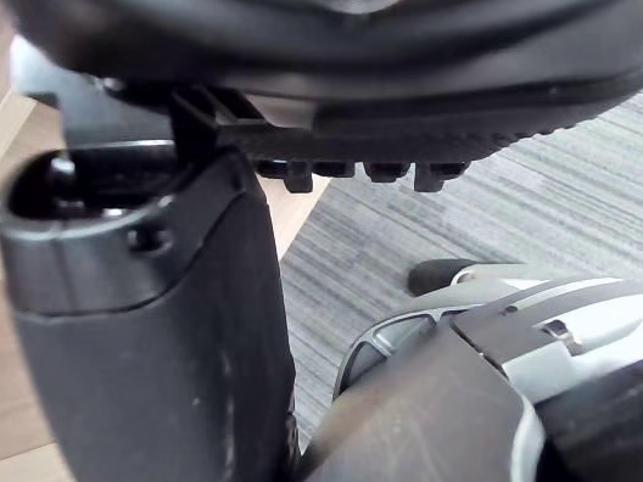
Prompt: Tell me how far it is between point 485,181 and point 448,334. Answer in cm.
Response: 57 centimetres

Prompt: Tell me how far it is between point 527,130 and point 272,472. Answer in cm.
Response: 8 centimetres

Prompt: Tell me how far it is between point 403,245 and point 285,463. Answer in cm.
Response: 56 centimetres

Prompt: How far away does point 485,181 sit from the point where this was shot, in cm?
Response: 60 centimetres

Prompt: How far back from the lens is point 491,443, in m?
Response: 0.05 metres

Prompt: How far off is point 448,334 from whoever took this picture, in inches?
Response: 4 inches

